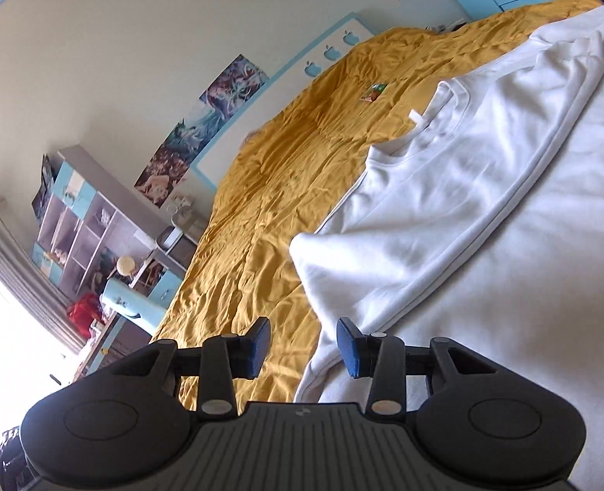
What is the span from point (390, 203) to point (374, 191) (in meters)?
0.064

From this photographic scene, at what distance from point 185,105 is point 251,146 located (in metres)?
0.683

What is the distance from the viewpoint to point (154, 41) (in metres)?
1.459

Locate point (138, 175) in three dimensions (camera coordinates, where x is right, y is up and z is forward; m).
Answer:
(-1.217, 0.529, 1.878)

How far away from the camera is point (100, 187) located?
167.4cm

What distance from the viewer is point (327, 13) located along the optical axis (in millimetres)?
1451

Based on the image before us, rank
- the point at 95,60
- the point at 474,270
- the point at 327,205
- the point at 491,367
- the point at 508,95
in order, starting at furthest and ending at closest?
the point at 95,60 → the point at 327,205 → the point at 508,95 → the point at 474,270 → the point at 491,367

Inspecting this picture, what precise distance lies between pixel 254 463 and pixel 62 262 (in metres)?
2.713

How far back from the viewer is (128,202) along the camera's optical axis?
1.842 metres

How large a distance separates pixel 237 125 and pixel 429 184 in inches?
68.82

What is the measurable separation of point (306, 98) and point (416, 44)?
2.105 ft

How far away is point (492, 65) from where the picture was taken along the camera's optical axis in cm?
29.3

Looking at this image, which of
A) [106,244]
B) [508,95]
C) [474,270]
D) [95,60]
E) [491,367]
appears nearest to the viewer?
[491,367]

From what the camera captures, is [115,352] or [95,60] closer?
[95,60]

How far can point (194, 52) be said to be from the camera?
5.031 feet

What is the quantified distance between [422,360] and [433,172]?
0.685ft

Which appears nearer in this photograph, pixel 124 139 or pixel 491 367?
pixel 491 367

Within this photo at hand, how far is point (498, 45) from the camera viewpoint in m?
0.340

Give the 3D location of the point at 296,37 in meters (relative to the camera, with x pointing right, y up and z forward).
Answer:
(-0.033, 1.352, 1.530)

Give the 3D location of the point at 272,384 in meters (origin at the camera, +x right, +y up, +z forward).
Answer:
(-0.024, -0.112, 0.215)

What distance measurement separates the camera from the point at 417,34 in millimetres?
1090

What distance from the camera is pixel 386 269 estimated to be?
0.195 m

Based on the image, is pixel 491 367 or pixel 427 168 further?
pixel 427 168
